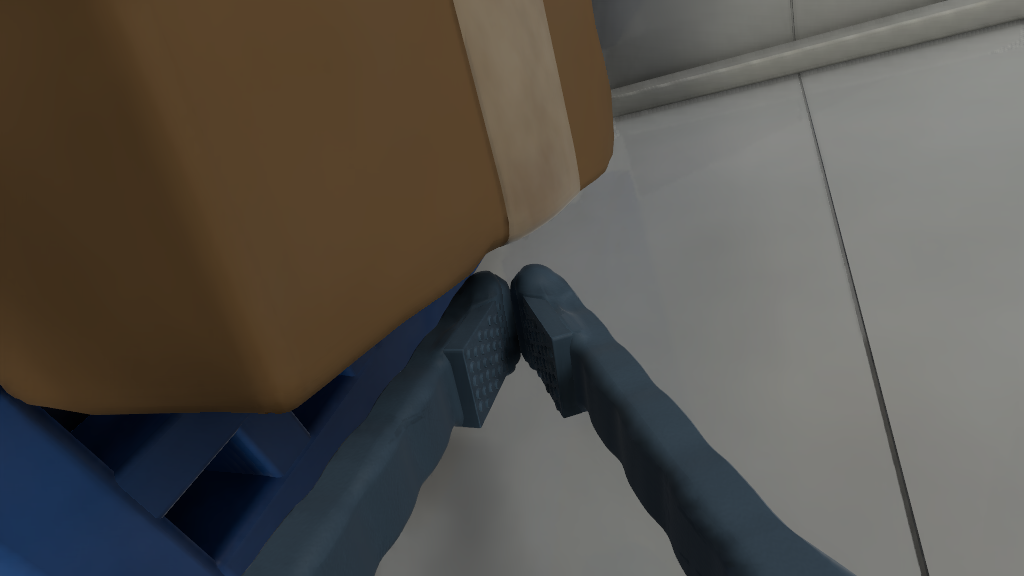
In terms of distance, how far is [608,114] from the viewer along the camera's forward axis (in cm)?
20.8

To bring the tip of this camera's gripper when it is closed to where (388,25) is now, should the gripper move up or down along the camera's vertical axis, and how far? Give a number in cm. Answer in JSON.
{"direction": "up", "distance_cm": 5.0}

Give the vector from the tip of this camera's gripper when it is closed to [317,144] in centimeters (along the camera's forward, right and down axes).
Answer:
(-10.4, -2.7, -2.7)

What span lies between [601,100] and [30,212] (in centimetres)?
17.1

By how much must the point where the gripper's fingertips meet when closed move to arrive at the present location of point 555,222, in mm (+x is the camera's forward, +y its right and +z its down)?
(211, 30, -54)

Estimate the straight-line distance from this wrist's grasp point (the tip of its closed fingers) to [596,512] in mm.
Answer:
78

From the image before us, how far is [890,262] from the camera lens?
9.45 inches

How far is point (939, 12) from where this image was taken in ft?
1.33

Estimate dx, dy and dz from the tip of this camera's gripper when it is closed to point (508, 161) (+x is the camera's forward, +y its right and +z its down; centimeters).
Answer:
(-5.3, -0.2, -3.6)

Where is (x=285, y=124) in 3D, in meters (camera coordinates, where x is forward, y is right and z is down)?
(0.068, -0.028, -0.021)

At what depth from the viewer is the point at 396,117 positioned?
8.9 centimetres

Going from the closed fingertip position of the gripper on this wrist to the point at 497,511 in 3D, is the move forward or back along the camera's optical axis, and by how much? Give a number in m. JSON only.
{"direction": "forward", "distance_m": 0.029}

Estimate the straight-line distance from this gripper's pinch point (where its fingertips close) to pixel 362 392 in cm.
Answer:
5.8

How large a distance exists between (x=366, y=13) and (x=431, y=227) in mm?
35

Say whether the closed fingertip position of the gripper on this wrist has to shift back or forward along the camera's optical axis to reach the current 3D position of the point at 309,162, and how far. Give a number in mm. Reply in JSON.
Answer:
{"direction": "back", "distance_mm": 105}

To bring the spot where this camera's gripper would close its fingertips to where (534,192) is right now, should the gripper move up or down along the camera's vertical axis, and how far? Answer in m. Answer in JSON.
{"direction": "up", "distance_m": 0.031}

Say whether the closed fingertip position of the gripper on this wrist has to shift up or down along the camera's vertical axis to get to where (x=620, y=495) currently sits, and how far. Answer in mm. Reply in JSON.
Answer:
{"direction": "down", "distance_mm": 66}

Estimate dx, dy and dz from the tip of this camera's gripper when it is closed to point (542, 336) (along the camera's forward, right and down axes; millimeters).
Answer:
(-37, 7, 5)

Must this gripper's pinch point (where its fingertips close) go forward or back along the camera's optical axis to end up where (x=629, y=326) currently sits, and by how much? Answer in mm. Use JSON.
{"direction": "forward", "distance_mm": 90}
